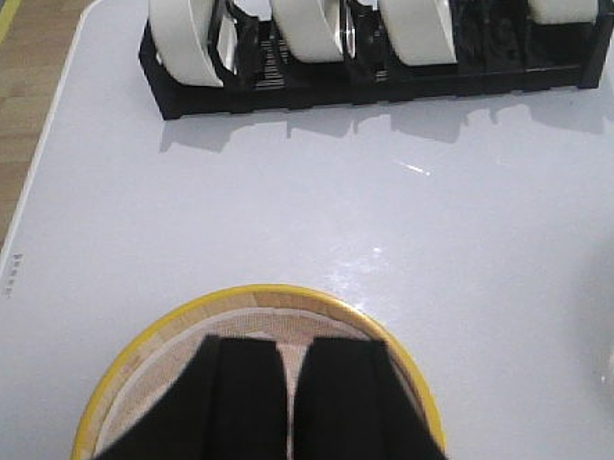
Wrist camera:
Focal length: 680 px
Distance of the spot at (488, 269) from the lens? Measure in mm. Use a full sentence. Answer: The z-distance from the camera to the spot at (488, 269) is 520 mm.
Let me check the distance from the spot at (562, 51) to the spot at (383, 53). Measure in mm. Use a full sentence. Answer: In the real scene, the spot at (562, 51) and the spot at (383, 53) are separated by 156 mm, point to point.
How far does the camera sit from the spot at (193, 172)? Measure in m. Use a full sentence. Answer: Relative to the camera, the spot at (193, 172) sits at a depth of 0.622 m.
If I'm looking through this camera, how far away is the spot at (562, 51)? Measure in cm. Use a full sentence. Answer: The distance from the camera to the spot at (562, 51) is 60.5 cm.
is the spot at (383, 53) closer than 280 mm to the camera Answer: no
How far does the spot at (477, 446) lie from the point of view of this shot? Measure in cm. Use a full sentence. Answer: Relative to the camera, the spot at (477, 446) sits at a depth of 44.2 cm.
